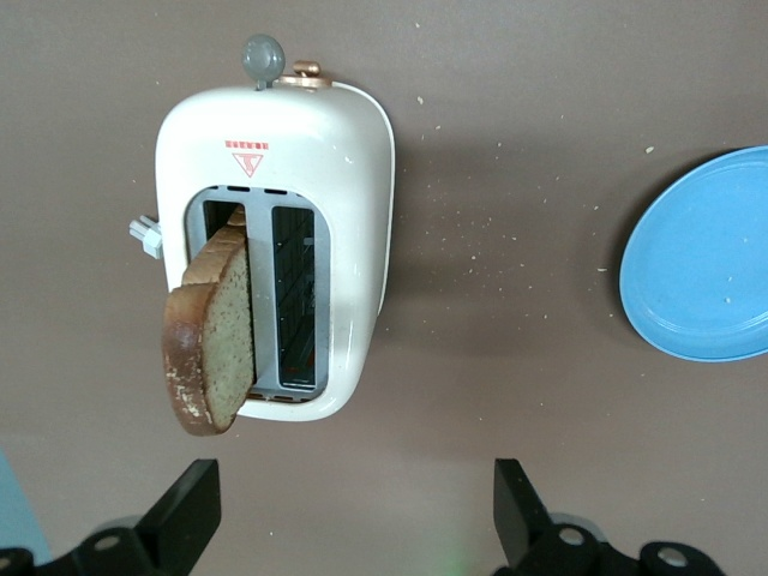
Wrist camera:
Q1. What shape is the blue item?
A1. Round

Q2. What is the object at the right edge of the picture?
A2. A blue plate

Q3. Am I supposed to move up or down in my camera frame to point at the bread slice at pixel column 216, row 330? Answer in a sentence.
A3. Judging by the wrist camera, the tool tip reaches alignment with the bread slice at pixel column 216, row 330 by moving up.

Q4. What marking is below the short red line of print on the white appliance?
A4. A red triangle

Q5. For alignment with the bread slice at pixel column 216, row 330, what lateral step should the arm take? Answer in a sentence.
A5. Compared with the fingertips, the bread slice at pixel column 216, row 330 sits off to the side by 80 millimeters left.

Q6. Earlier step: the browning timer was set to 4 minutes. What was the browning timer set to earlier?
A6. 4 minutes

